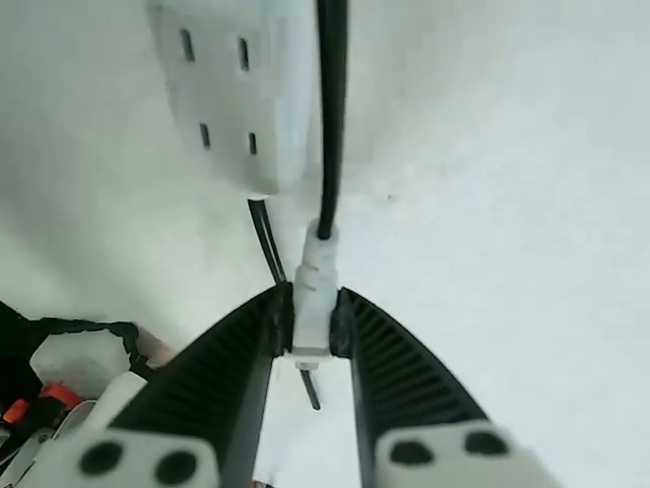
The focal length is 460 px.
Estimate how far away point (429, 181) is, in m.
0.126
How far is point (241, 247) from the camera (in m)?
0.163
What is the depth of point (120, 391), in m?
0.213
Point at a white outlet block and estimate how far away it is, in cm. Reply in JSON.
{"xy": [238, 58], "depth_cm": 9.3}
